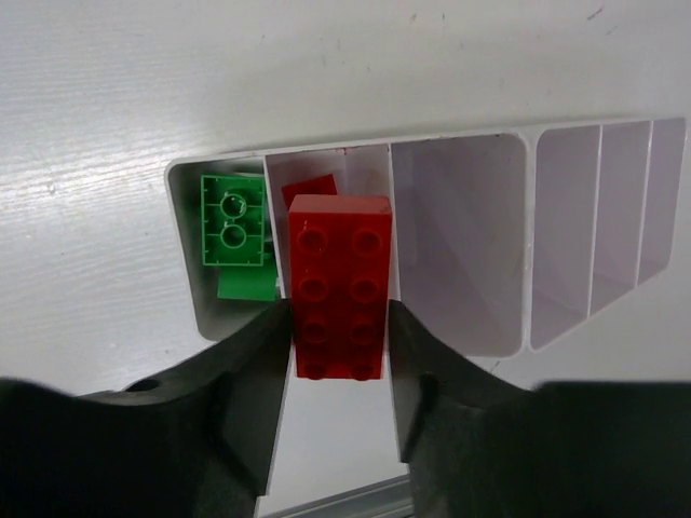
Between the point at column 353, row 431 and the point at column 132, row 92, the one more in the foreground is the point at column 132, row 92.
Relative to the camera, the point at column 96, row 200 sits at a depth of 256 millimetres.
Judging by eye, the point at column 527, row 254 is 168 millimetres from the camera.
The photo places the point at column 325, row 119 at a depth of 271 millimetres.
The range from the camera to the point at column 91, row 263 is 264 millimetres.
The camera sees the point at column 311, row 36 at a depth of 258 millimetres.
